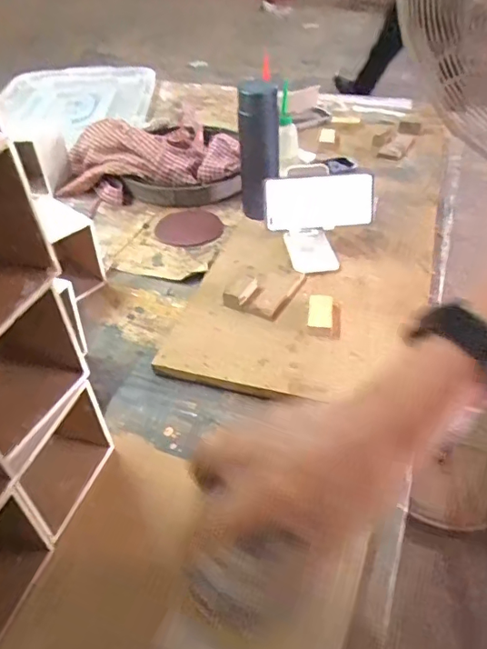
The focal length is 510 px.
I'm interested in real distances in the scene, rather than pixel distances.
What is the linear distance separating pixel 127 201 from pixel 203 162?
169mm

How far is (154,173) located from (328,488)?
31.42 inches

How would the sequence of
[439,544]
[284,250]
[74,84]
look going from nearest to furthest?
[284,250], [439,544], [74,84]

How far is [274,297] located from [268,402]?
0.583 feet

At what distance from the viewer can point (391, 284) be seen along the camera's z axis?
2.517ft

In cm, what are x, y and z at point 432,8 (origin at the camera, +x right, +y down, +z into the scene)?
(25.9, -43.5, 69.9)

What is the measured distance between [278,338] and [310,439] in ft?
0.504

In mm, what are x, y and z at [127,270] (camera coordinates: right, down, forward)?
(-185, -86, 812)

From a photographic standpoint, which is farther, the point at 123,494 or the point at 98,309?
the point at 98,309

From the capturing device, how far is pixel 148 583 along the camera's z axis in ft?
1.530

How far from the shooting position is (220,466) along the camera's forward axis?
0.291 metres

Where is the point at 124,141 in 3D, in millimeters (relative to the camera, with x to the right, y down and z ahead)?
(-223, -342, 948)

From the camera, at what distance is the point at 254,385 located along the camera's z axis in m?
0.599

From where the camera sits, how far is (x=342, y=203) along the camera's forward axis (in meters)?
0.760

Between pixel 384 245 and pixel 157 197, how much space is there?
0.432 metres

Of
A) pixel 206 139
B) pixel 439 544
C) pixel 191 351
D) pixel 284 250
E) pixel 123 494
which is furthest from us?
pixel 439 544

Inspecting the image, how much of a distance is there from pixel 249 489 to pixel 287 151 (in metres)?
0.812

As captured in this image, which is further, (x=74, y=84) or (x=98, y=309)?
(x=74, y=84)

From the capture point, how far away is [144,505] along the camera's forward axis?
1.652ft

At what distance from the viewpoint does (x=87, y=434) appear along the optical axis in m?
0.544

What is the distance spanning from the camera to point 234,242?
838mm

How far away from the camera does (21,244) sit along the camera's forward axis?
39.4cm

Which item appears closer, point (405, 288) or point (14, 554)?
point (14, 554)
